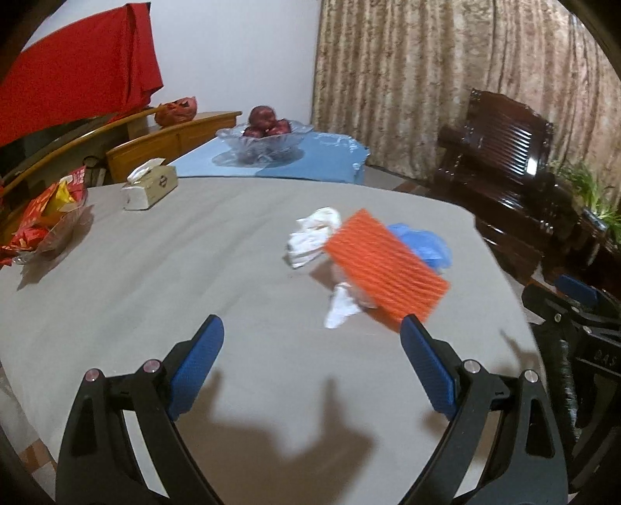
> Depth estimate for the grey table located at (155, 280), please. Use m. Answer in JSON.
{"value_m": 0.255}
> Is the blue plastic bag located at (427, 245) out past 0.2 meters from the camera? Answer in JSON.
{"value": true}
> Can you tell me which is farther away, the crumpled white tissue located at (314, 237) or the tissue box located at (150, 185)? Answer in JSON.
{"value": "tissue box"}
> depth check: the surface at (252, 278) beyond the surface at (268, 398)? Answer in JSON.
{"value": true}
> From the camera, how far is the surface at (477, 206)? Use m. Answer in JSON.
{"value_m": 1.008}
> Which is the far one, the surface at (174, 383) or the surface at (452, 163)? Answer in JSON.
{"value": "surface at (452, 163)"}
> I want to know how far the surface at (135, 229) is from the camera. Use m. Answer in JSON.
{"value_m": 0.341}
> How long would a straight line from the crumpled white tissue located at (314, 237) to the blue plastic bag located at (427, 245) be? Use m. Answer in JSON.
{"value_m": 0.133}
